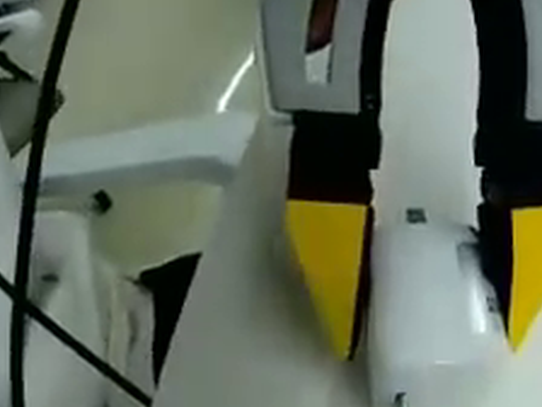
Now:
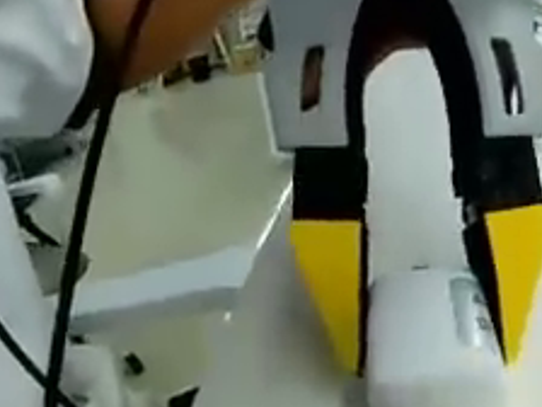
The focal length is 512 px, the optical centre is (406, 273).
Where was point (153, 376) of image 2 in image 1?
[122, 218]
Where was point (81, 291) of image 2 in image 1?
[52, 149]
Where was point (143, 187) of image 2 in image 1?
[126, 16]
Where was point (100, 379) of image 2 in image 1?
[71, 255]
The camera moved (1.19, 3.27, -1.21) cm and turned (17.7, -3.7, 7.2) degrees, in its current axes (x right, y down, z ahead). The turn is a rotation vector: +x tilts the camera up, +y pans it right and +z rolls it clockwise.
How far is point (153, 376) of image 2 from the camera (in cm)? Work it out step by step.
Match in image 1: (122, 218)
Lens distortion: too large to triangulate
Depth ≈ 127.4 cm
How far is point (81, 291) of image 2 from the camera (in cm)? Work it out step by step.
Match in image 1: (52, 149)
Lens distortion: too large to triangulate
Depth ≈ 42.1 cm
